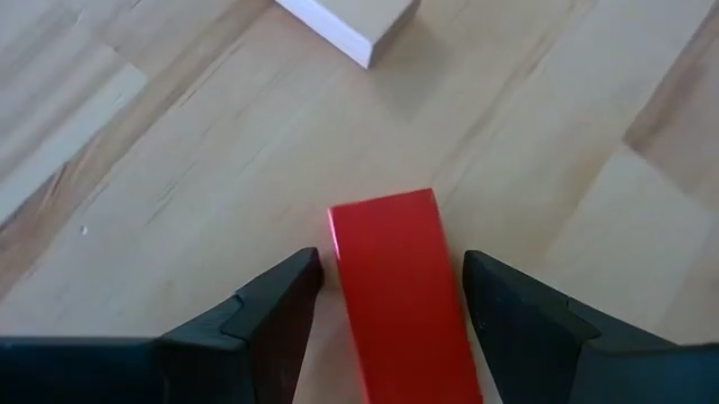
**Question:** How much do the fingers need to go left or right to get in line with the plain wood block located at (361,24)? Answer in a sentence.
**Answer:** The horizontal offset in the image from the tool tip to the plain wood block located at (361,24) is 1.0 cm to the left.

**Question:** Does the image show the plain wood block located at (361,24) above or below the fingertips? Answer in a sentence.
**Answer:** The plain wood block located at (361,24) appears above the fingertips in the image.

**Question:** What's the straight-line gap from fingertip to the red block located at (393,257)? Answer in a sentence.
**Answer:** The gap from the gripper tips to the red block located at (393,257) is around 1.5 cm.

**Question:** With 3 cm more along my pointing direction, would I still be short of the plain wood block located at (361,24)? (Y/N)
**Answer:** N

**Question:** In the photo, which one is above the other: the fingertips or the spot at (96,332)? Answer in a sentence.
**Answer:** In the photo, the fingertips are above the spot at (96,332).

